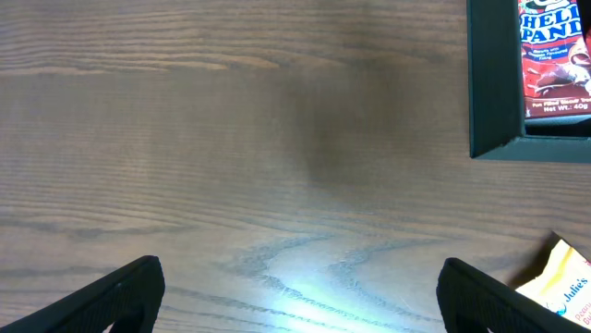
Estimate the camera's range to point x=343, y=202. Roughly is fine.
The distance from the camera to point x=343, y=202 is 30 centimeters.

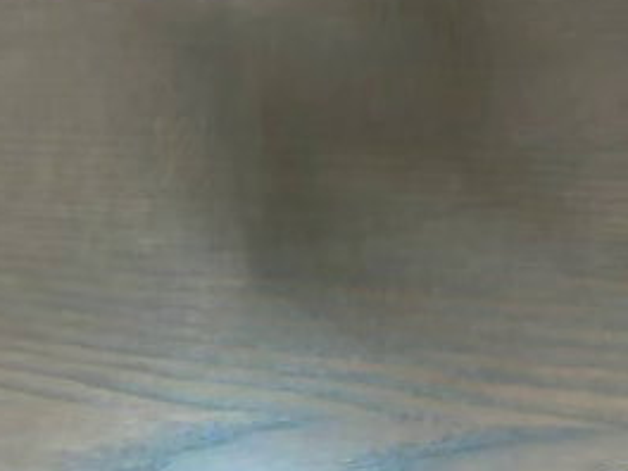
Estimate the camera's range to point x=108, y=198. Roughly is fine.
The distance from the camera to point x=108, y=198 is 31 centimeters.

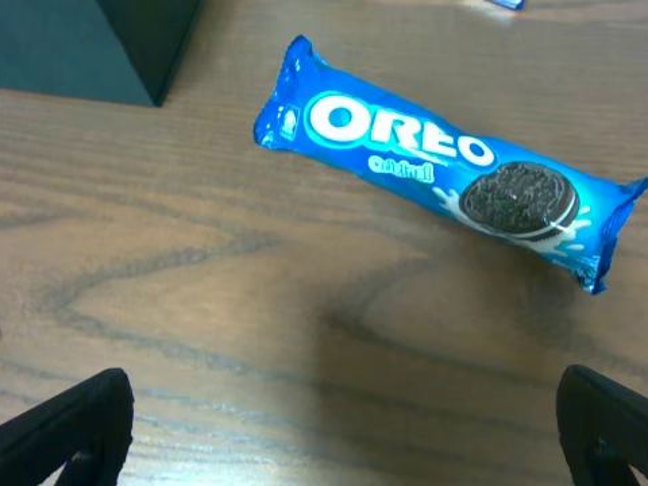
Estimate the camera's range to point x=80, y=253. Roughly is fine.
The distance from the camera to point x=80, y=253 is 22 centimeters.

